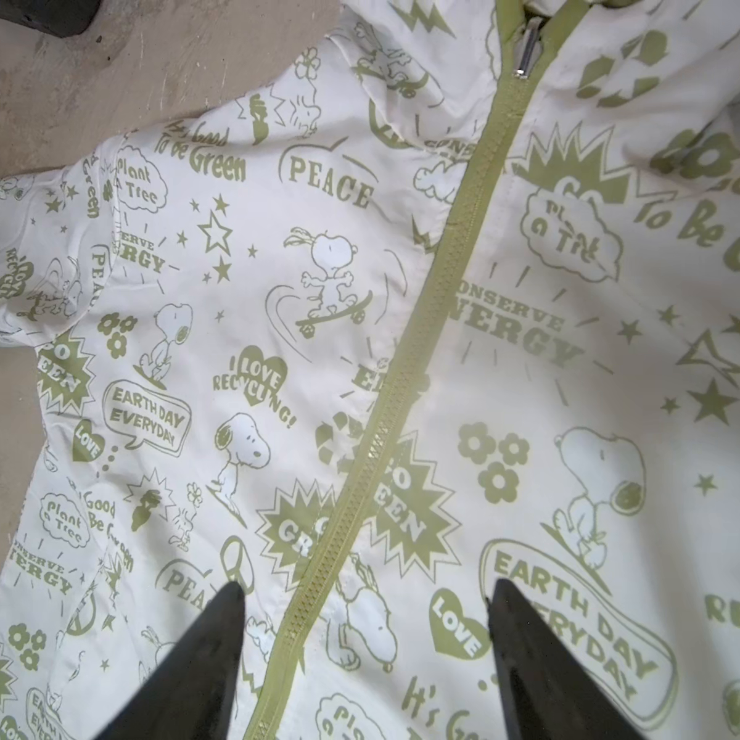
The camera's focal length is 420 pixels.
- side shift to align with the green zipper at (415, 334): 2.4cm right
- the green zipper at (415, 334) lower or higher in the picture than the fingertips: higher
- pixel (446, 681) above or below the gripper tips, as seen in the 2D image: below
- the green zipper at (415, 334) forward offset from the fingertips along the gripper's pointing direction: 13.1cm
